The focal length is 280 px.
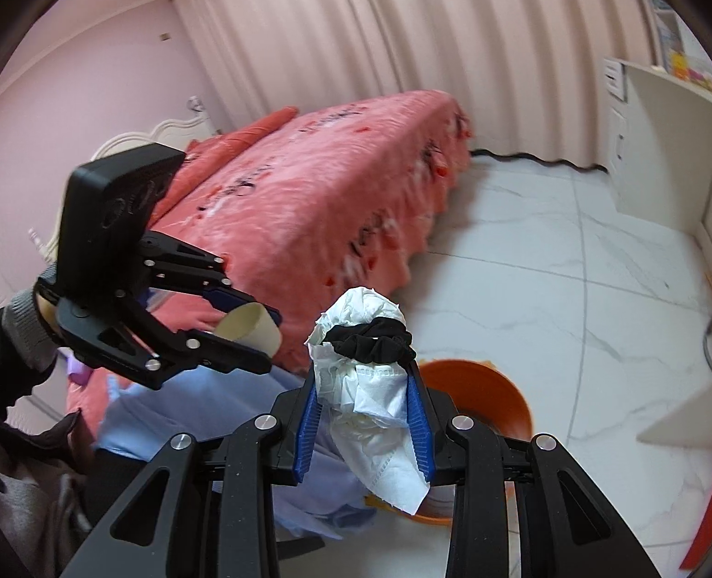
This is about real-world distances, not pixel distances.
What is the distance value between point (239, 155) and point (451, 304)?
131.0 cm

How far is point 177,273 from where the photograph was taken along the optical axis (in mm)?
186

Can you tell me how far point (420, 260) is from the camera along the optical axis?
105.0 cm

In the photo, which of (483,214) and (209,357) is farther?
(483,214)

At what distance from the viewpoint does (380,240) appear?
0.74m

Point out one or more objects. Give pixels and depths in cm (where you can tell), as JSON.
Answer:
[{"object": "black scrunchie", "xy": [375, 341], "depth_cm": 10.6}, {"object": "orange bin", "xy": [481, 391]}]

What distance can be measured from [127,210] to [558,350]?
894 millimetres

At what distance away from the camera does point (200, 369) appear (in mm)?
294

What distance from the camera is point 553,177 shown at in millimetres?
1172

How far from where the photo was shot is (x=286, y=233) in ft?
1.67

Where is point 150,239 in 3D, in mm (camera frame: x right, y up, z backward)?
(-166, 41, -184)

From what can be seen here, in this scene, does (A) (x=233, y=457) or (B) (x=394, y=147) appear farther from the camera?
(B) (x=394, y=147)

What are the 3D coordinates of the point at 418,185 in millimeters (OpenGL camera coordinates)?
(199, 332, -853)

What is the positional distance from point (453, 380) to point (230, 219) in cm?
54.2

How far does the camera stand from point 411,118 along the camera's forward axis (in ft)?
2.65

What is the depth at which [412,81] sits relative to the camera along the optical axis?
1.29 metres

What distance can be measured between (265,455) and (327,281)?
538mm

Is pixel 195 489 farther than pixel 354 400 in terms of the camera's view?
No
